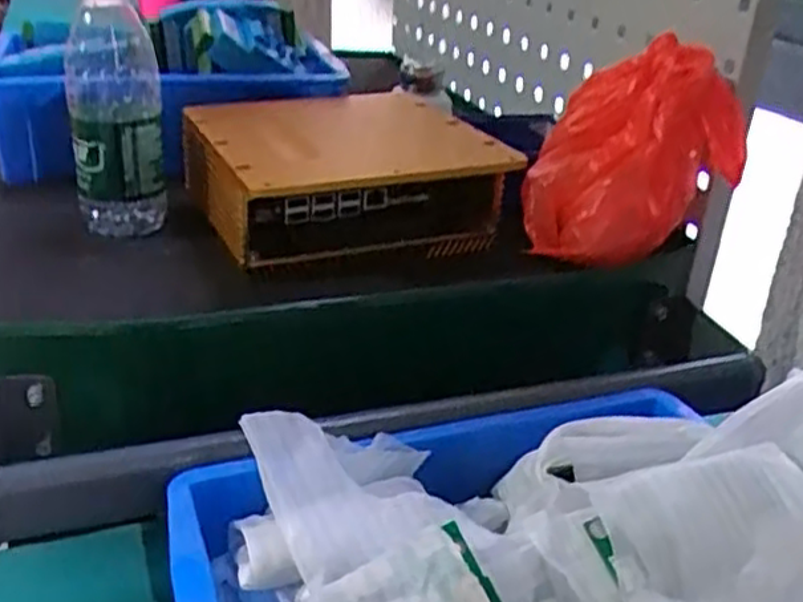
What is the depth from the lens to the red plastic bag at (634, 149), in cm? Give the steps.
Edges: (530, 253), (735, 92)
Real size parallel to the image plane ~ 16.5 cm
Apparent size = sqrt((735 - 530)**2 + (253 - 92)**2) = 261 px
Focal length ~ 840 px
Distance from the camera = focal length * real size / apparent size = 840 * 16.5 / 261 = 53.1 cm
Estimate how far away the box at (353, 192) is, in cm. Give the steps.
Edges: (186, 188), (526, 164)
Real size parallel to the image plane ~ 24.2 cm
Apparent size = sqrt((526 - 186)**2 + (188 - 164)**2) = 341 px
Distance from the camera = focal length * real size / apparent size = 840 * 24.2 / 341 = 59.6 cm
